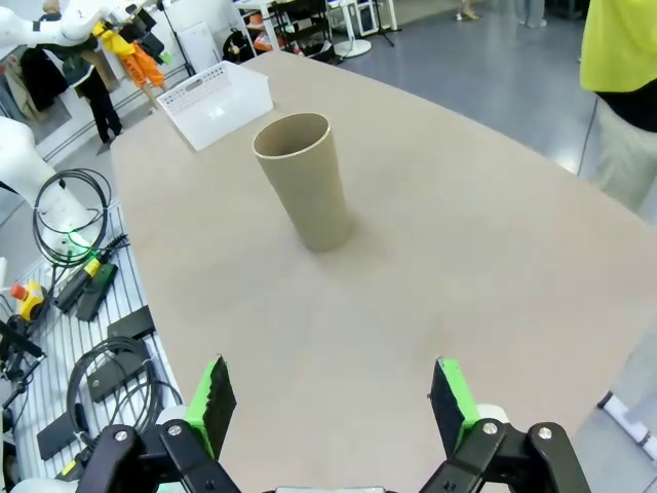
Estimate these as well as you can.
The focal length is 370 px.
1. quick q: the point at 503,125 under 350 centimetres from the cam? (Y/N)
Y
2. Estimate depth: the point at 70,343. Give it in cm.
67.0
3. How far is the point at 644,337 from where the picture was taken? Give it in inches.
11.7
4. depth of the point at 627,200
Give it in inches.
27.7
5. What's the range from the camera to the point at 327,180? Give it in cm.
38.7
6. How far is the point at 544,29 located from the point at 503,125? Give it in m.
2.107
